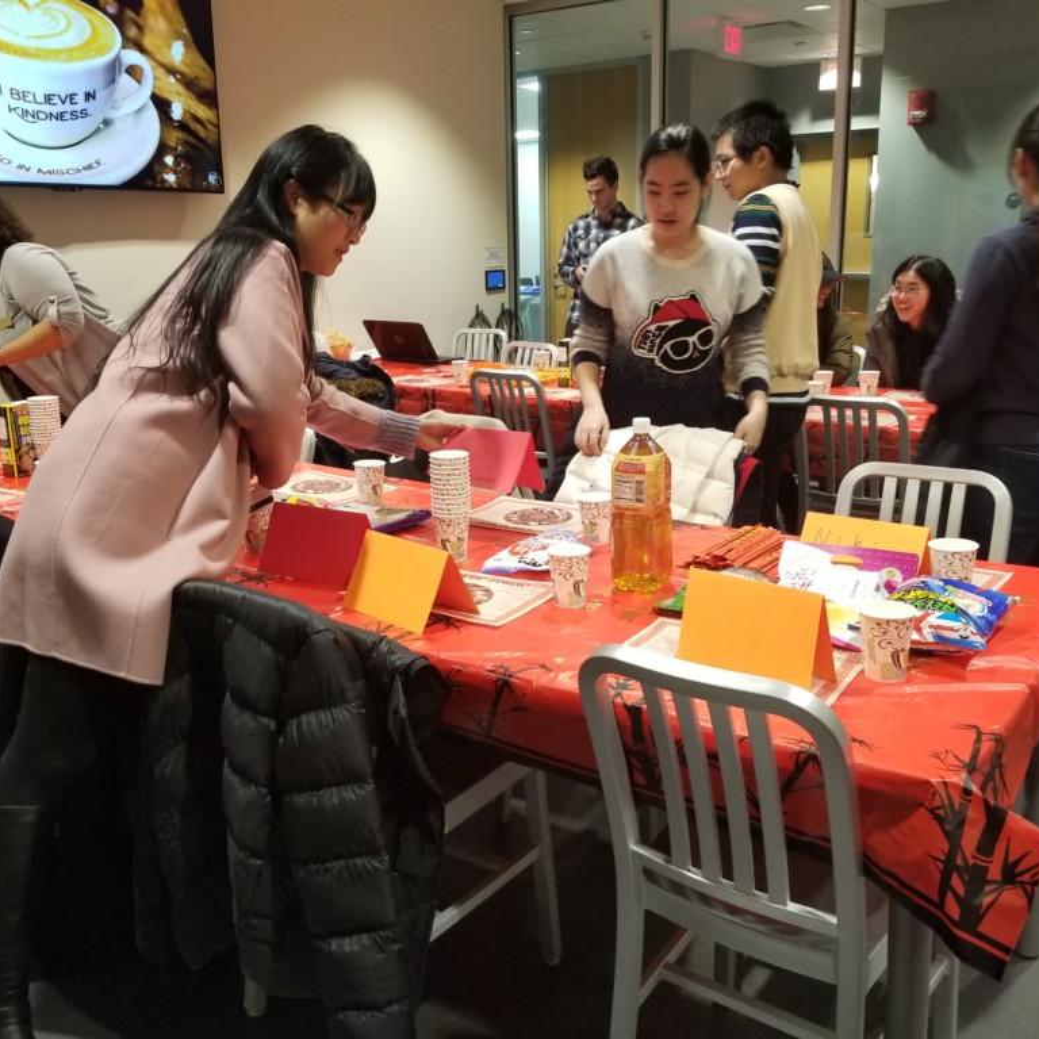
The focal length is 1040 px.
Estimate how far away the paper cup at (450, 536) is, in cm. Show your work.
Opposite edges: (459, 515), (459, 564)
Physical span ≈ 9.9 cm
Apparent span = 564 - 515 = 49 px
Distance from the camera = focal length × physical span / apparent span = 1040 × 9.9 / 49 = 210.1 cm
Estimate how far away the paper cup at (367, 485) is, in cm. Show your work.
Opposite edges: (371, 459), (371, 505)
Physical span ≈ 11.5 cm
Apparent span = 505 - 459 = 46 px
Distance from the camera = focal length × physical span / apparent span = 1040 × 11.5 / 46 = 260.0 cm
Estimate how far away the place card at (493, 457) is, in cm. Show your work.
Opposite edges: (442, 448), (536, 454)
Physical span ≈ 20.3 cm
Apparent span = √((536 - 442)² + (454 - 448)²) = 94 px
Distance from the camera = focal length × physical span / apparent span = 1040 × 20.3 / 94 = 224.6 cm
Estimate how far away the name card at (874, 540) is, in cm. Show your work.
Opposite edges: (804, 521), (926, 549)
Physical span ≈ 22.2 cm
Apparent span = √((926 - 804)² + (549 - 521)²) = 125 px
Distance from the camera = focal length × physical span / apparent span = 1040 × 22.2 / 125 = 184.7 cm
